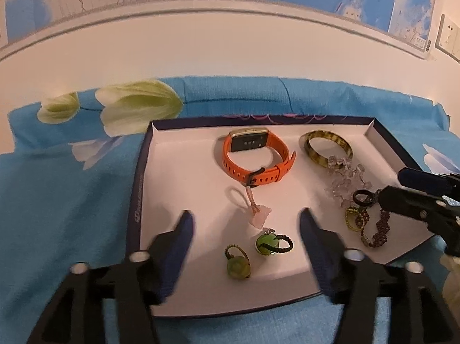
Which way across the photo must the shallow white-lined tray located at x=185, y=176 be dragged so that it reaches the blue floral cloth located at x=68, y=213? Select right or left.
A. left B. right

A.

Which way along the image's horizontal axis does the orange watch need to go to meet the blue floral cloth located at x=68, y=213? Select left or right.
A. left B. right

A.

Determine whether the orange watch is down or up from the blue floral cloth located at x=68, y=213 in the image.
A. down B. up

B.

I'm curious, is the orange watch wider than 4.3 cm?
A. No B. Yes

B.

